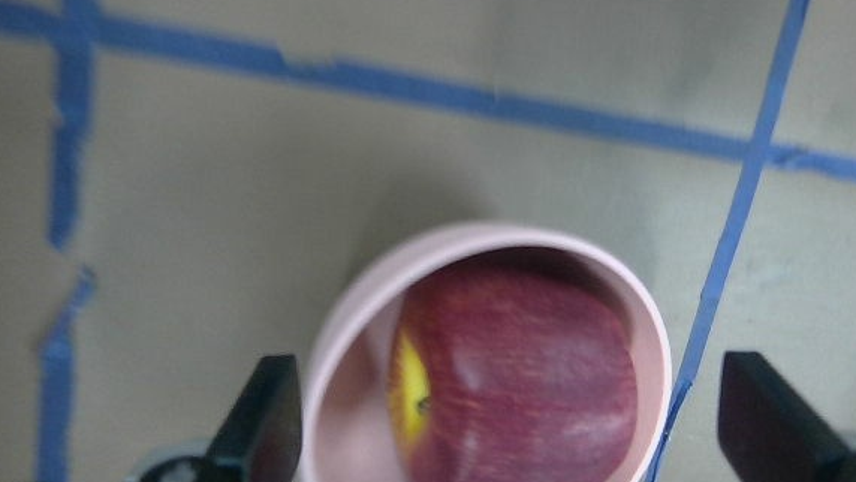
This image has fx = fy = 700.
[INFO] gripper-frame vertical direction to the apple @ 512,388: down
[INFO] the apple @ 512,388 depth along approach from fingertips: 0.037 meters
